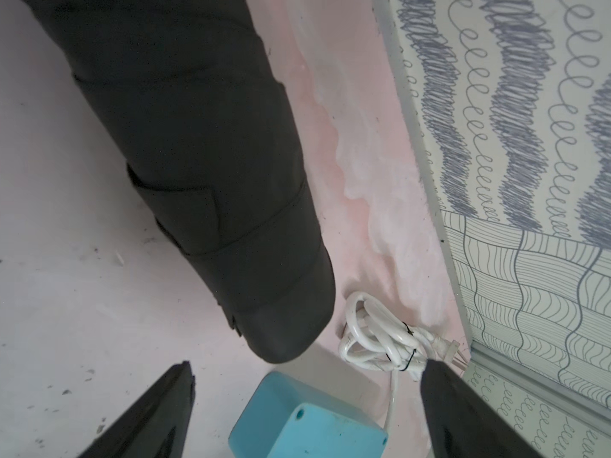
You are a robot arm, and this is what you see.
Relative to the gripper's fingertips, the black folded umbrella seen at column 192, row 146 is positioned 0.034 m to the left, 0.068 m up and 0.021 m forward.
